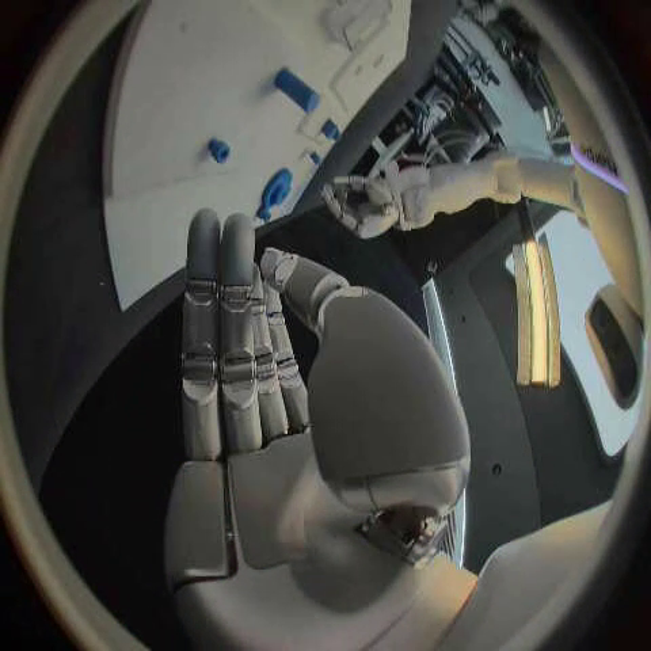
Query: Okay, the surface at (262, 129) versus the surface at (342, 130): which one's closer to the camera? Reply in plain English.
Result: The surface at (262, 129) is closer to the camera.
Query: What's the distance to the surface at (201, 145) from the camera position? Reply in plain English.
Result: Looks like 10.1 cm.
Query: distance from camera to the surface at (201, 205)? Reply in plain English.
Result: Estimated at 15.3 cm.
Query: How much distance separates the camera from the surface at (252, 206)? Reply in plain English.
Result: Depth: 25.3 cm.
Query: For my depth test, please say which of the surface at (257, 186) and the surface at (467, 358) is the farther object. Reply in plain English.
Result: The surface at (467, 358) lies farther out.
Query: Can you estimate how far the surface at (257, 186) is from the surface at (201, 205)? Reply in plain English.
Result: Around 9.5 cm, point to point.
